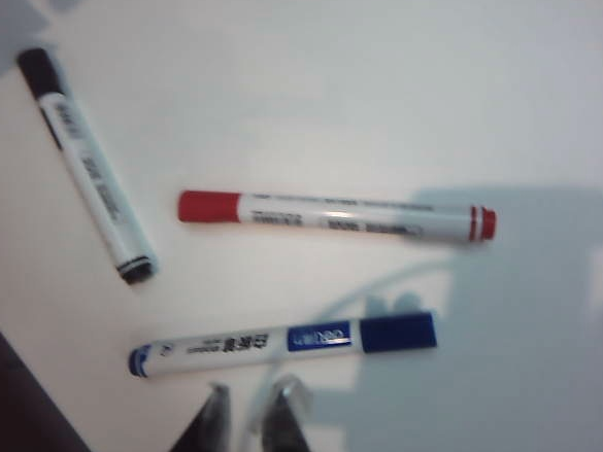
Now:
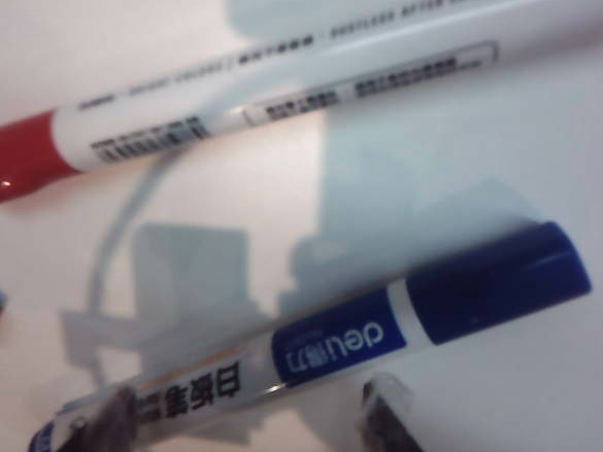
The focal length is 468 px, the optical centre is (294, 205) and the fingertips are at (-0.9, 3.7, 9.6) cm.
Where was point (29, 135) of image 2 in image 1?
[226, 199]
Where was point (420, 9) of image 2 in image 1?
[397, 206]
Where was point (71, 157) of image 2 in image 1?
[240, 214]
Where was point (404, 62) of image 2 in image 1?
[387, 223]
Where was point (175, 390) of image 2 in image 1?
[230, 339]
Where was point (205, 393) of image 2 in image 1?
[246, 344]
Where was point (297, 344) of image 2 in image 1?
[299, 332]
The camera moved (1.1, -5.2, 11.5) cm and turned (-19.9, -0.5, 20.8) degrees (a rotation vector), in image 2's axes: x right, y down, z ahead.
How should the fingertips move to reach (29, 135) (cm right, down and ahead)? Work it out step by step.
Match in image 1: (226, 199)
Lens distortion: small
Corrected for the turn = (226, 199) rotated by (19.9, 0.5, -20.8) degrees = (198, 59)
Shift in x = 198 − 29 = 169 px
Pixels from centre = 198 − 294 = -96 px
Depth = (focal length × move right − pixels from centre × move ahead) / shift = (468 × 1.1 − (-96) × 11.5) / 169 = (514.8 − (-1104)) / 169 = 1618.8 / 169 = 9.6 cm
Right of the camera = (x − centre x) × depth / focal length = (29 − 294) × 9.6 / 468 = -5.4 cm
Down from the camera = (y − centre y) × depth / focal length = (135 − 205) × 9.6 / 468 = -1.4 cm
Offset = (right, down, depth) − fingertips = (-5.4, -1.4, 9.6) − (-0.9, 3.7, 9.6) = (-4.5, -5.1, 0.0) cm
Would the fingertips close on that exact spot? no
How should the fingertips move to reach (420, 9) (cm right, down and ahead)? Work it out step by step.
Match in image 1: (397, 206)
Lens distortion: small
Corrected for the turn = (397, 206) rotated by (19.9, 0.5, -20.8) degrees = (371, -2)
Shift in x = 371 − 420 = -49 px
Pixels from centre = 371 − 294 = 77 px
Depth = (focal length × move right − pixels from centre × move ahead) / shift = (468 × 1.1 − 77 × 11.5) / (-49) = (514.8 − 885.5) / (-49) = -370.7 / (-49) = 7.6 cm
Right of the camera = (x − centre x) × depth / focal length = (420 − 294) × 7.6 / 468 = 2.0 cm
Down from the camera = (y − centre y) × depth / focal length = (9 − 205) × 7.6 / 468 = -3.2 cm
Offset = (right, down, depth) − fingertips = (2.0, -3.2, 7.6) − (-0.9, 3.7, 9.6) = (2.9, -6.9, -2.0) cm
Would the fingertips close on that exact spot? no
